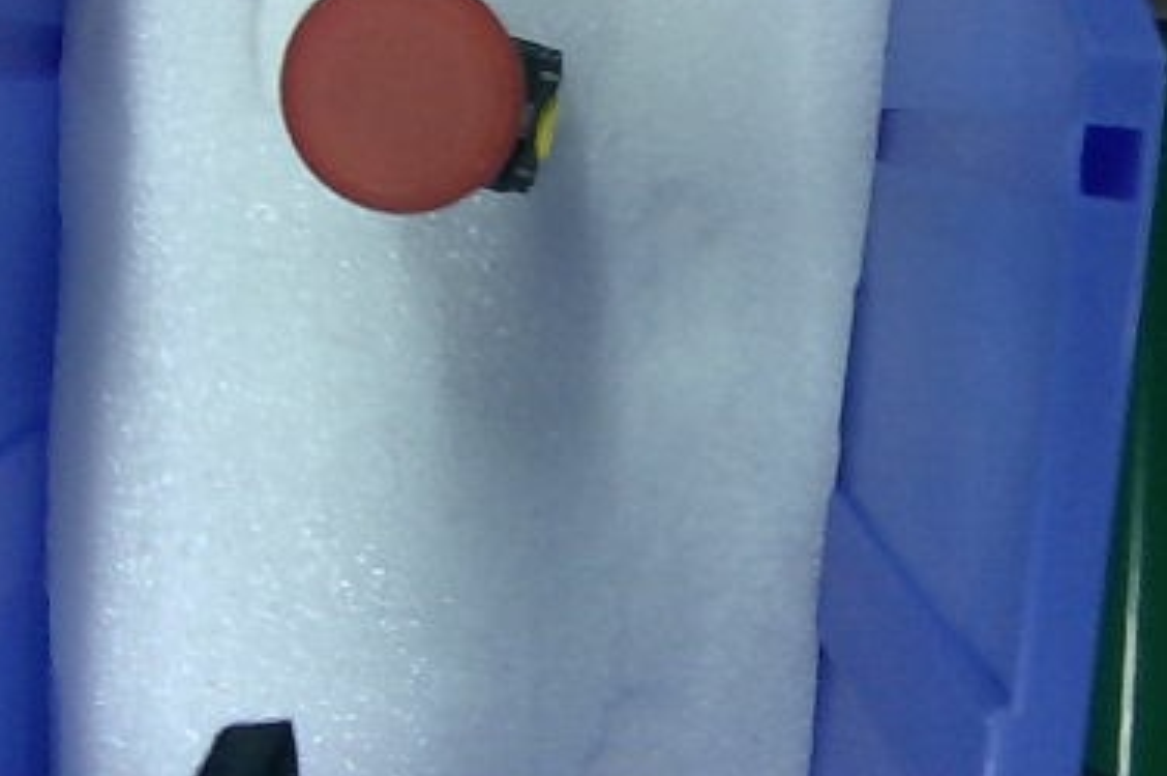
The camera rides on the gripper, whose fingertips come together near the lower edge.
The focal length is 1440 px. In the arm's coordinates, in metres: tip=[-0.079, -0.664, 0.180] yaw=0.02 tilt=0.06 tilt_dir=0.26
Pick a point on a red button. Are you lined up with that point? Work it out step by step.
Red button: at (405, 79)
Where the gripper would land: (640, 450)
Gap right in the image: about -0.041 m
Gap up in the image: about 0.077 m
Image right, in the arm's axes = (cos(yaw), sin(yaw)) = (cos(0.02), sin(0.02)) = (1.000, 0.020)
Image up, in the arm's axes = (-sin(yaw), cos(yaw)) = (-0.020, 1.000)
Move = gap right * image right + gap up * image up = -0.041 * (1.000, 0.020) + 0.077 * (-0.020, 1.000) = (-0.043, 0.076) m
Goal = tip + move = (-0.079, -0.664) + (-0.043, 0.076) = (-0.122, -0.588) m
Length of the move = sqrt((-0.043)^2 + 0.076^2) = 0.087 m
Lined up (within 0.02 m)? 0.087 >= 0.02, so no
